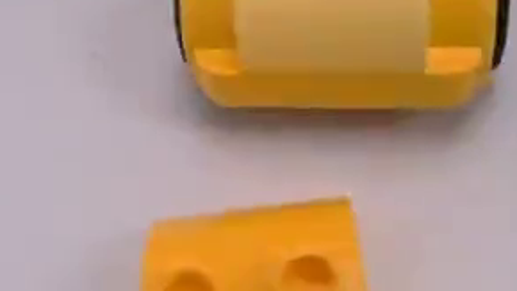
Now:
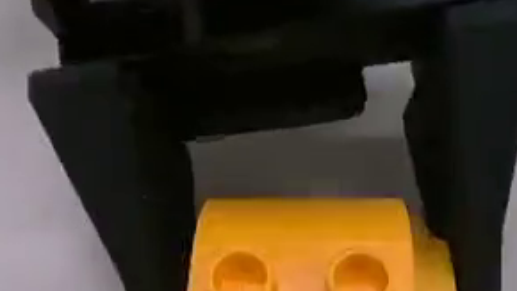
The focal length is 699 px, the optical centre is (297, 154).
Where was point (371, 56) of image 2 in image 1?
moved
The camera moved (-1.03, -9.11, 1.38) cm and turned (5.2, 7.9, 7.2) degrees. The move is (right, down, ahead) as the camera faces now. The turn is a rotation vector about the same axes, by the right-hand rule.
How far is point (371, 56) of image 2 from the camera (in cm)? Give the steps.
In image 1: it moved, so can't triangulate
Estimated depth ≈ 13.9 cm
